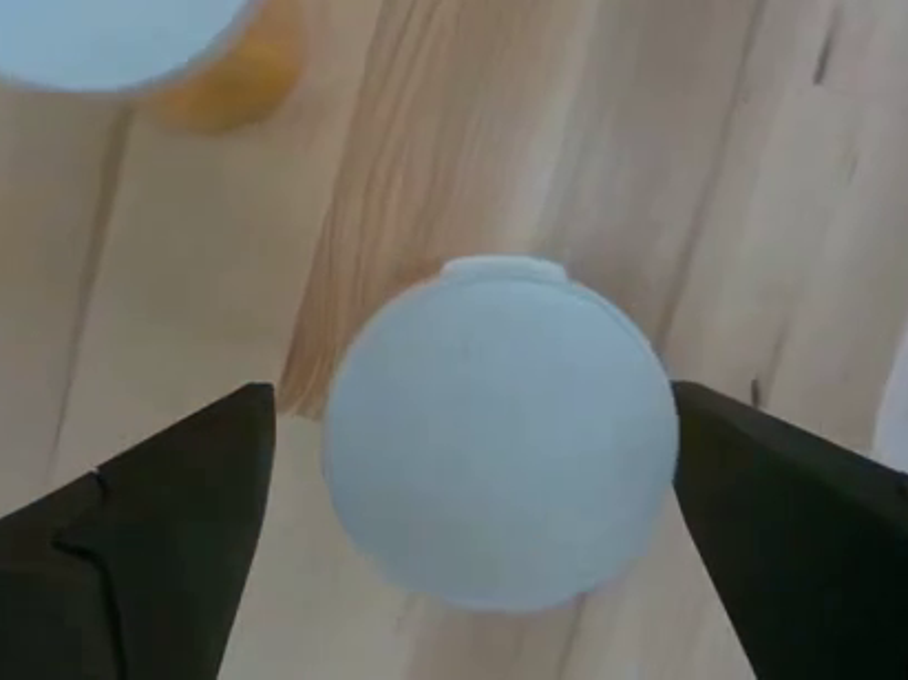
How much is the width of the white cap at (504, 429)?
4.3 cm
